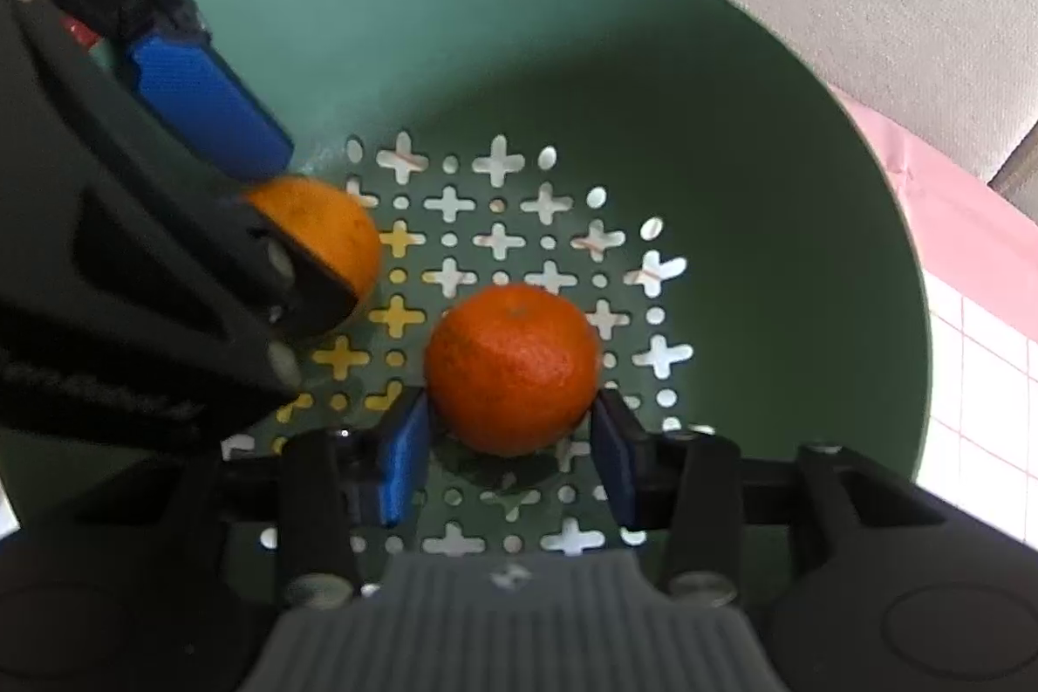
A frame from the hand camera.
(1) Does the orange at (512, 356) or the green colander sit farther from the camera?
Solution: The green colander.
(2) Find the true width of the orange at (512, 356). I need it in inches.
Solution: 1.5 inches.
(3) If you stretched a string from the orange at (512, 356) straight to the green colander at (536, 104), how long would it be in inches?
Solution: 4.0 inches.
